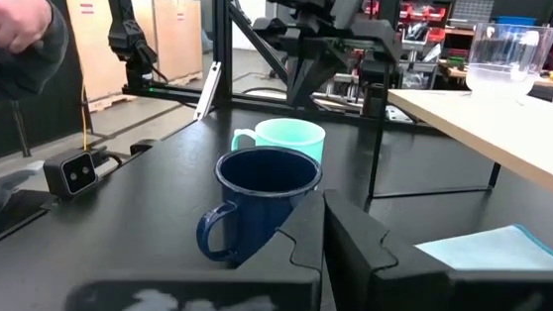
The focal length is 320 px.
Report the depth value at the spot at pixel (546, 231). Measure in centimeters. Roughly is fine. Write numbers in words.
Thirty-nine centimetres.
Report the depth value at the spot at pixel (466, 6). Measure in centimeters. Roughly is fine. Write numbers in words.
Three hundred thirteen centimetres.
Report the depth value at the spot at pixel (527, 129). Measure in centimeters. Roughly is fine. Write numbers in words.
Twenty-seven centimetres.
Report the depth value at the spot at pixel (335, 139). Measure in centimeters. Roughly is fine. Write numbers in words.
Sixty-three centimetres.
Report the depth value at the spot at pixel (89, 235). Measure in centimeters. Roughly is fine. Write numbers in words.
Thirty-five centimetres.
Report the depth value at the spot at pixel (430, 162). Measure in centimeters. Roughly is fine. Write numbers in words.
Fifty-six centimetres.
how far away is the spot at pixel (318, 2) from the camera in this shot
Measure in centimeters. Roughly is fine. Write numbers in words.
Thirty-one centimetres.
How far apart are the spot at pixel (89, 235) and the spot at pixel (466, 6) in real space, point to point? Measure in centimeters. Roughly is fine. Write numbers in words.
Three hundred eighty-six centimetres.
